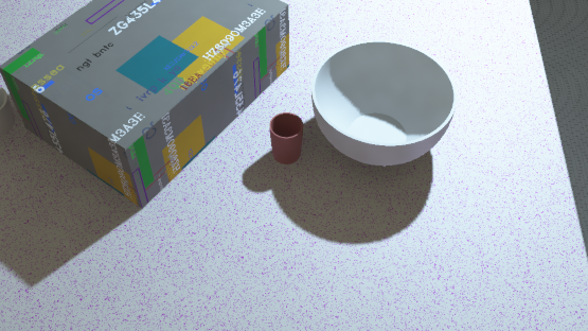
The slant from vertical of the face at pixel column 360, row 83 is 35°.
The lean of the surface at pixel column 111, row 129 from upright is 90°.
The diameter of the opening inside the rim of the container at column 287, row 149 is 3cm.
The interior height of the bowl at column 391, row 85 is 7cm.
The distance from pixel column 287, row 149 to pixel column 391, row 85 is 15cm.
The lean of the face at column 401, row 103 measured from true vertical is 47°.
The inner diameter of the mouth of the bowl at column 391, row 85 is 14cm.
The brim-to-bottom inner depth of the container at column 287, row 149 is 4cm.
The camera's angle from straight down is 37°.
